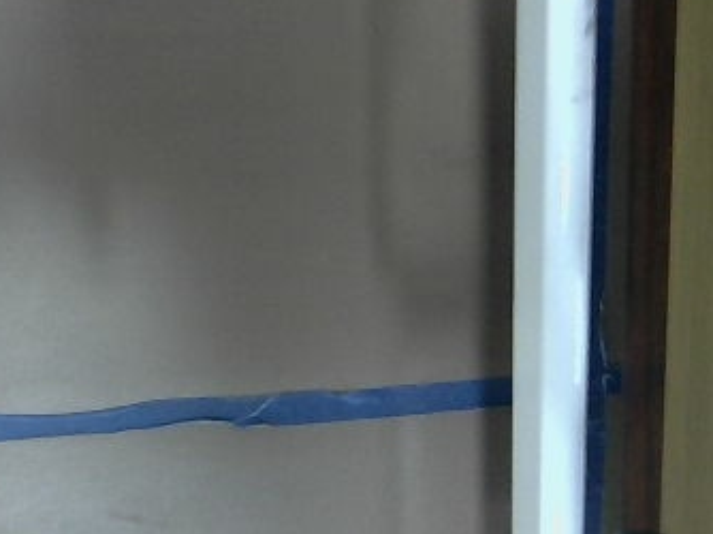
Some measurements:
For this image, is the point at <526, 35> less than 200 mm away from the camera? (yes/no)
yes
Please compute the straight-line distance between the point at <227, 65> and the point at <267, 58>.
12 mm
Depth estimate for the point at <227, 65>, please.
About 283 mm.
